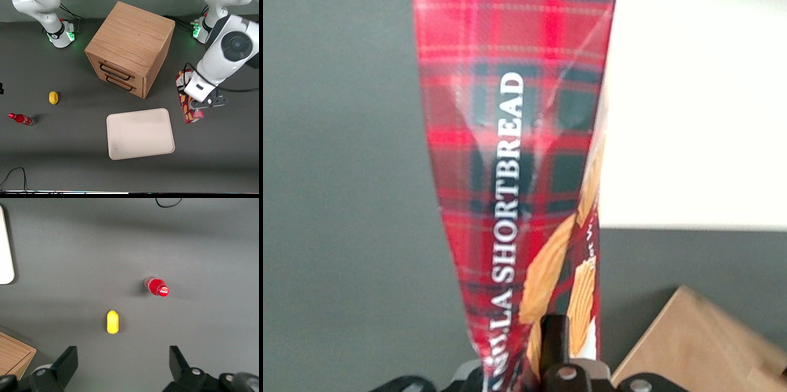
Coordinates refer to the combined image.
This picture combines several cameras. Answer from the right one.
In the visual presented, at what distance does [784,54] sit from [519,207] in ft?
1.595

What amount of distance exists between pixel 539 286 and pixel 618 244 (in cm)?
43.5

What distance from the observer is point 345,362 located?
1.860ft

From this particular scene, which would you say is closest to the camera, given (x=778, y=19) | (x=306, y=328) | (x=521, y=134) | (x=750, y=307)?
(x=521, y=134)

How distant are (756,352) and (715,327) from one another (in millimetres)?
62

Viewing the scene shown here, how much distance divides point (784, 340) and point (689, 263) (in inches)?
6.28

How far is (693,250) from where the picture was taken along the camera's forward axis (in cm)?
50.6

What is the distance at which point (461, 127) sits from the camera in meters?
0.086

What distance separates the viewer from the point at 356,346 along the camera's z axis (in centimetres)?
56.1

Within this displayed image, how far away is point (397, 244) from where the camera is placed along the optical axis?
0.530 meters

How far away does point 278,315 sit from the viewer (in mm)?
559

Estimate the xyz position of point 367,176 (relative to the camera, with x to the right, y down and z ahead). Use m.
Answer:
(-0.172, -0.022, 0.515)

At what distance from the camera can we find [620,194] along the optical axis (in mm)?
497

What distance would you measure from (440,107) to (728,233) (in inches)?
19.05

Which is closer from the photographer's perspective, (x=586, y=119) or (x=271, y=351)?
(x=586, y=119)

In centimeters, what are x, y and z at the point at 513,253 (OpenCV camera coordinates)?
(-0.2, 1.1, 8.5)

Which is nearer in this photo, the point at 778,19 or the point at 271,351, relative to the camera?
the point at 778,19

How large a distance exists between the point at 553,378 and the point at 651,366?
0.453 metres

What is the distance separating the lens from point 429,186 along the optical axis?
513 millimetres

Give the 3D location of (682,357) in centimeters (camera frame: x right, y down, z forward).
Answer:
(18.5, 19.0, 51.4)

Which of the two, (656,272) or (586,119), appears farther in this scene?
(656,272)

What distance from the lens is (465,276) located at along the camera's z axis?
89mm

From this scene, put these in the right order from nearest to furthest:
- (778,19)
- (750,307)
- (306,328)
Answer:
(778,19) < (750,307) < (306,328)
